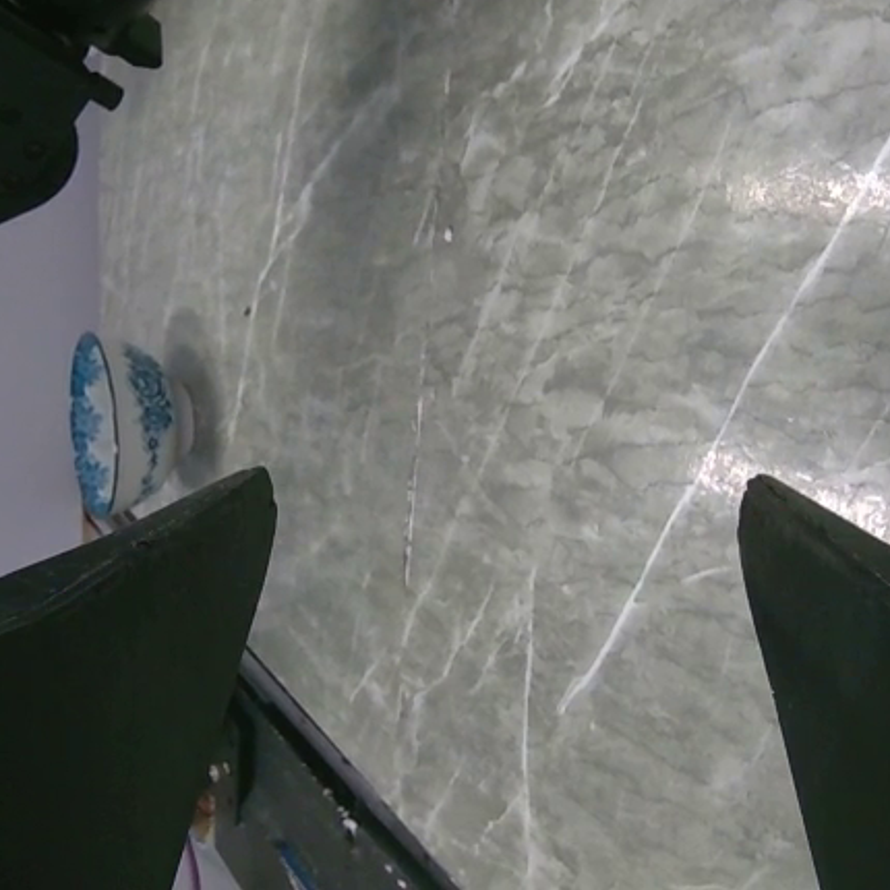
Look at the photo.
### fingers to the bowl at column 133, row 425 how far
Approximately 39.7 centimetres.

